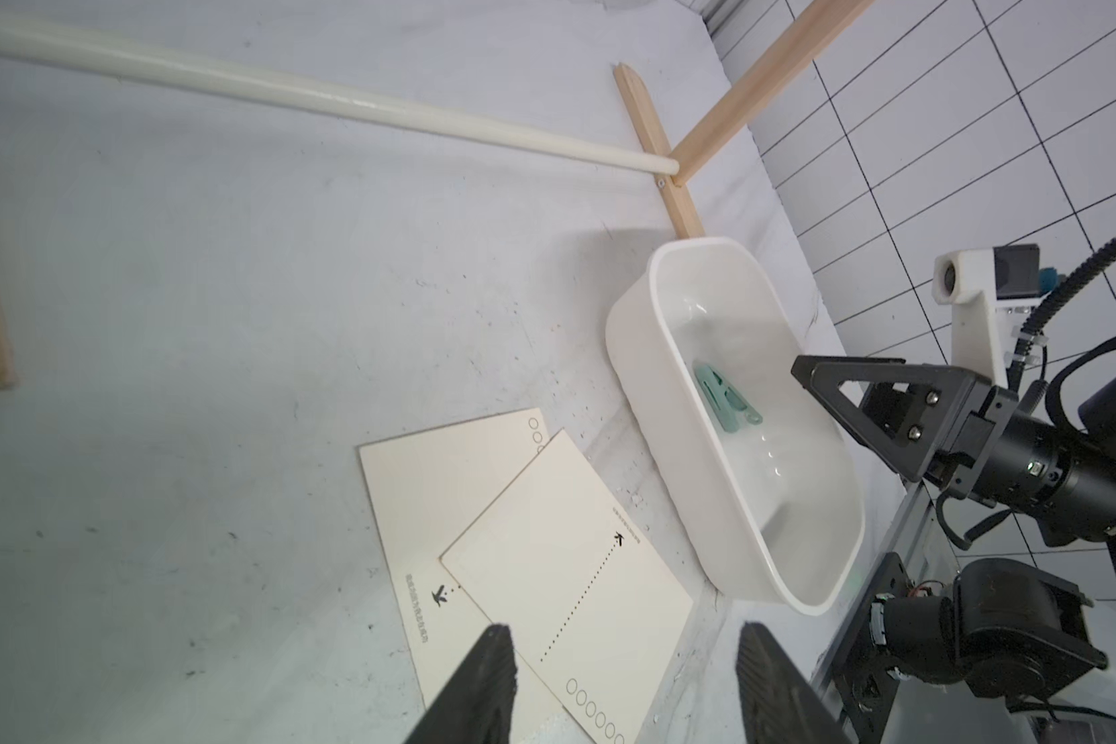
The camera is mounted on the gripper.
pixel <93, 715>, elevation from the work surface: 0.0 cm
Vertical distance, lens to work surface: 21.7 cm
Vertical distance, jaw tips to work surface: 13.4 cm
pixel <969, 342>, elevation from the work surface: 16.6 cm
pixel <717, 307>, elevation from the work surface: 1.6 cm
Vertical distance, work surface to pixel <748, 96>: 9.9 cm
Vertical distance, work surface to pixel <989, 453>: 16.0 cm
